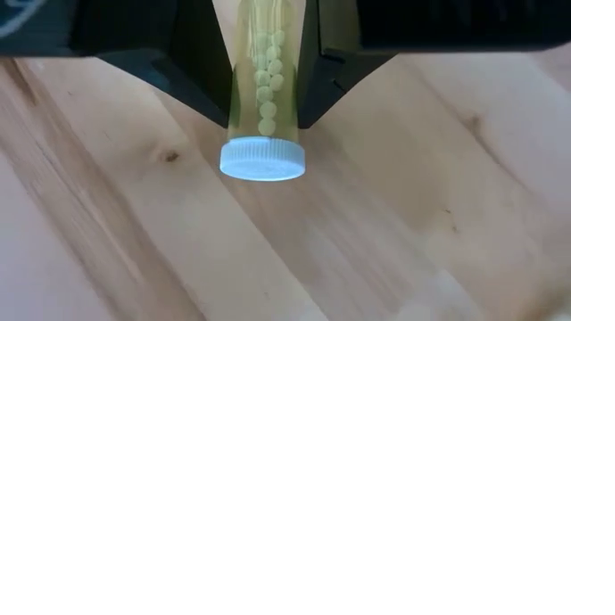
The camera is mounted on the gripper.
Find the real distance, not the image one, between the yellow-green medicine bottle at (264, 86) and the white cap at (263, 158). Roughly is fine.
25 millimetres
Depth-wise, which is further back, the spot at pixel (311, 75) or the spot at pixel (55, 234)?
The spot at pixel (55, 234)
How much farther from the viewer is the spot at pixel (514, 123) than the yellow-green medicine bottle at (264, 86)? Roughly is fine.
25 millimetres
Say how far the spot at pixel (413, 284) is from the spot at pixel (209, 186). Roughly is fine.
81 millimetres
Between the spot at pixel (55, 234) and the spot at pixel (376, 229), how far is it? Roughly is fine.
113 millimetres
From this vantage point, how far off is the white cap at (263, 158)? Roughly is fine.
87 millimetres
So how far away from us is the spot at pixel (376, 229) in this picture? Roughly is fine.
106 millimetres
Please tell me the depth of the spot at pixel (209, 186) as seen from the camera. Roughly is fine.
106 millimetres
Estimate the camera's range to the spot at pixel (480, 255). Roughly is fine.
106 millimetres
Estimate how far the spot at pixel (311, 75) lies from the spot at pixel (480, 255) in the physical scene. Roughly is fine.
94 millimetres
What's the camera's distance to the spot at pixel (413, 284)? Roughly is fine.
102 millimetres
